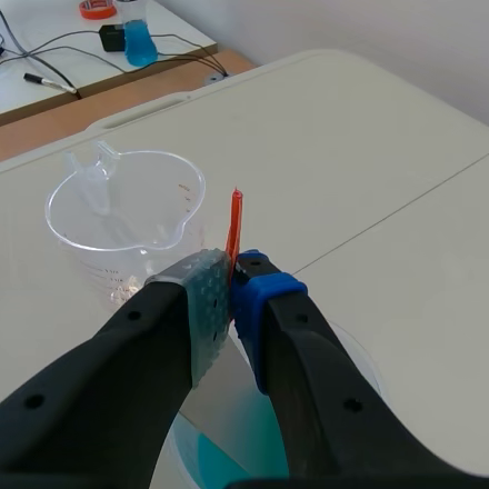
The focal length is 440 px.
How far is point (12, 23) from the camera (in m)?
1.090
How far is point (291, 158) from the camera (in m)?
0.435
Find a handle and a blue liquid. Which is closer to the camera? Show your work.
Handle: at (167, 101), depth ≈ 50.0 cm
Blue liquid: at (141, 53), depth ≈ 95.8 cm
Depths: 50.0 < 95.8
Closer to the camera: handle
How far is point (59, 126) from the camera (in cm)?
83.3
